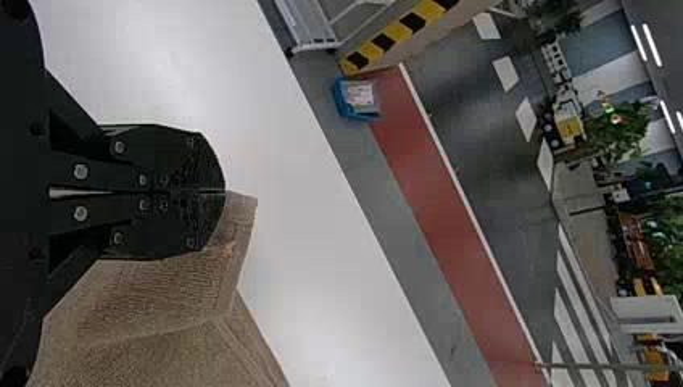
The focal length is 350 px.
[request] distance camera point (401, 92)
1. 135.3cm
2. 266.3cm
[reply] 2
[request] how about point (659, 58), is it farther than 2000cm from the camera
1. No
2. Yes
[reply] 1
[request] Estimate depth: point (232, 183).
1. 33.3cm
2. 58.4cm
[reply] 1
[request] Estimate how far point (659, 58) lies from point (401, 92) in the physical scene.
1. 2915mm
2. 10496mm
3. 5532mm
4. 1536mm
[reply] 2
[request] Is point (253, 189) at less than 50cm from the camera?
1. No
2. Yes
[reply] 2
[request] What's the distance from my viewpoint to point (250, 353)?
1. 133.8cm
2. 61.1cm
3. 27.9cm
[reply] 3
